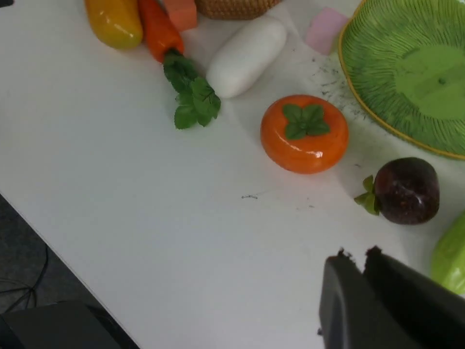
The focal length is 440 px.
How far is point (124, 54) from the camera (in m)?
0.561
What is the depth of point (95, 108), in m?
0.528
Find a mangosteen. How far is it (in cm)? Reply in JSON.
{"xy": [406, 190], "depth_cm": 39.5}
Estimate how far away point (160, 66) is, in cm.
54.8
